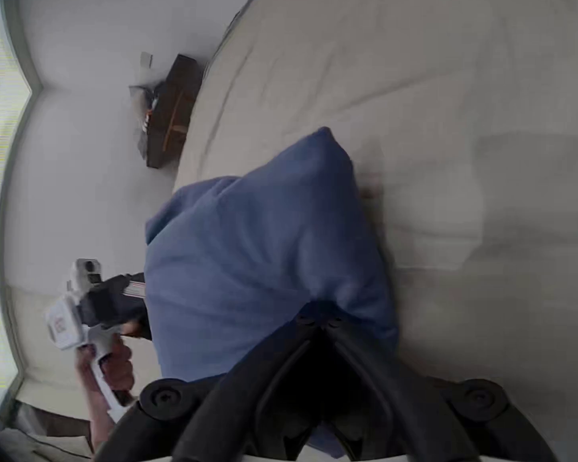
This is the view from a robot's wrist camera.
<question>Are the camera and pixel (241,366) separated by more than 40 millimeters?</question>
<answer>Yes.</answer>
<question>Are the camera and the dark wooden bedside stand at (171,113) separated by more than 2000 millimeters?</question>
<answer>No.</answer>
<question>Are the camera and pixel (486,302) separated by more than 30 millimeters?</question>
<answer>Yes.</answer>
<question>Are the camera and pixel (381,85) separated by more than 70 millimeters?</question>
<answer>Yes.</answer>
